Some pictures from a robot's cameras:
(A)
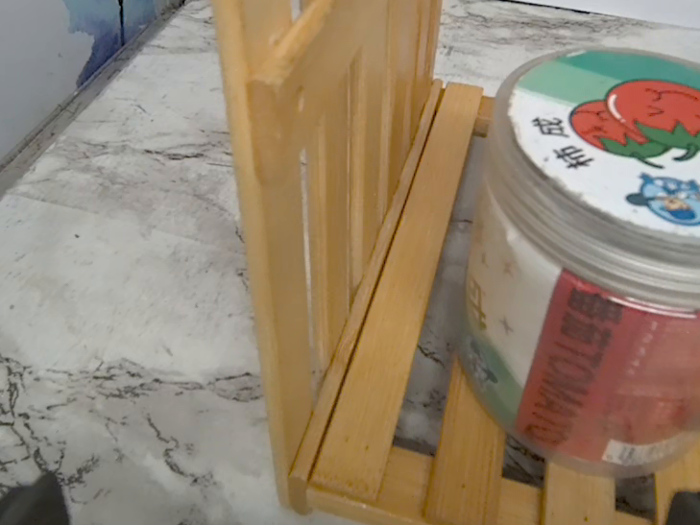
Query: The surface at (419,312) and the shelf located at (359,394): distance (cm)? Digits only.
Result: 3.9
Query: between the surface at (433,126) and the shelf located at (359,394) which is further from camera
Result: surface at (433,126)
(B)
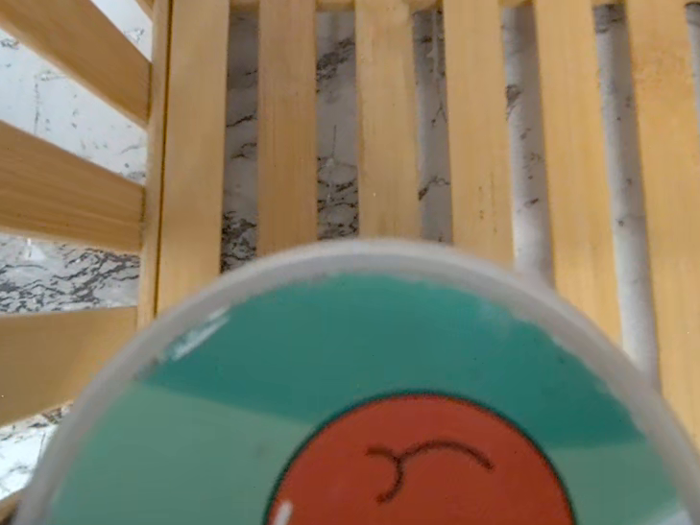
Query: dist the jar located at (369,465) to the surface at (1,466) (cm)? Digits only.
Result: 20.2
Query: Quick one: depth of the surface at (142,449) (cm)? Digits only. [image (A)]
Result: 22.4
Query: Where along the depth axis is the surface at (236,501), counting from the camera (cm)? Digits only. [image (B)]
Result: 7.4
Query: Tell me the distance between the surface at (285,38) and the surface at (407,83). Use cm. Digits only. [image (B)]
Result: 4.4
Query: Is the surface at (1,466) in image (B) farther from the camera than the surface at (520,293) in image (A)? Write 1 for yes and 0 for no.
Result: 1
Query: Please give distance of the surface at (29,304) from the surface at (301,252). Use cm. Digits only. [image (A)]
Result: 15.6
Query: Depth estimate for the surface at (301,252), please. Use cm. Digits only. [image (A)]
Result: 15.4
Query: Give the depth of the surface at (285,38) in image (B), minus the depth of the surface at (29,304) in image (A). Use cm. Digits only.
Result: -4.7
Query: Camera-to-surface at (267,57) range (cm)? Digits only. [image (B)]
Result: 21.4
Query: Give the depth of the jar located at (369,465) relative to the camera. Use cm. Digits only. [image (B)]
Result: 7.4
